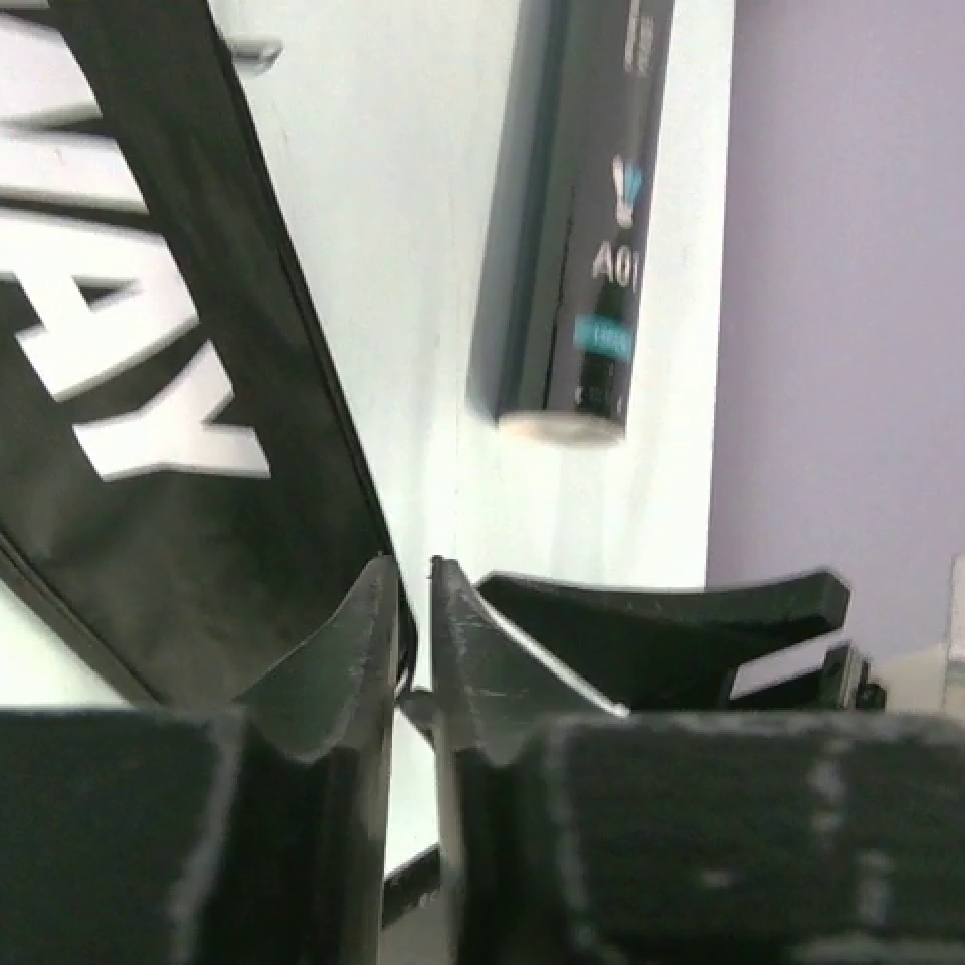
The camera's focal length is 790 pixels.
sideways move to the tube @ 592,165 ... right by 88 millimetres
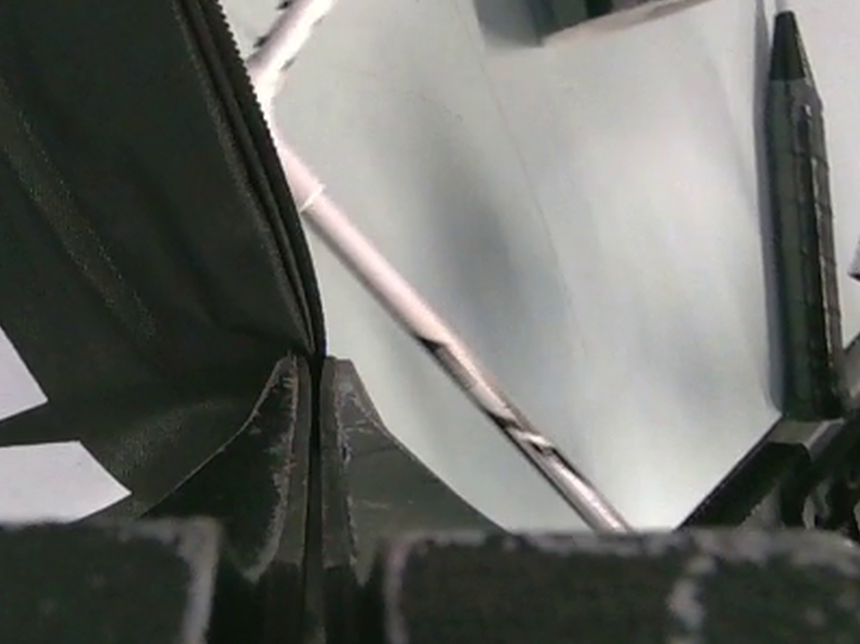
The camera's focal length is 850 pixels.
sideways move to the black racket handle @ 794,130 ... right by 228 millimetres
